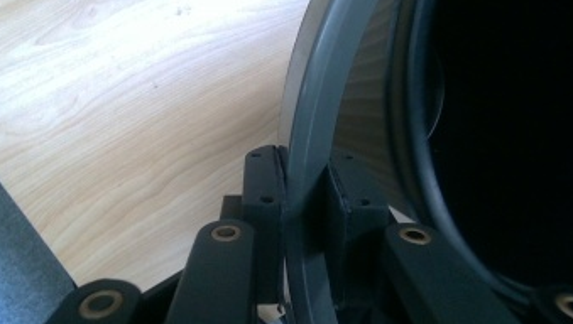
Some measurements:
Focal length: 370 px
What's the camera's distance to the spot at pixel 261,12 (millimeters)? Tell me briefly.

Somewhere near 389 millimetres.

Quick one: depth of the spot at pixel 149,275 (millimeters)? Tell me briefly.

Approximately 403 millimetres.

Of the spot at pixel 4,112 and the spot at pixel 54,260, is the latter farther from the camera?

Yes

In terms of distance from the camera, does the spot at pixel 16,255 exceed the spot at pixel 26,189?

Yes

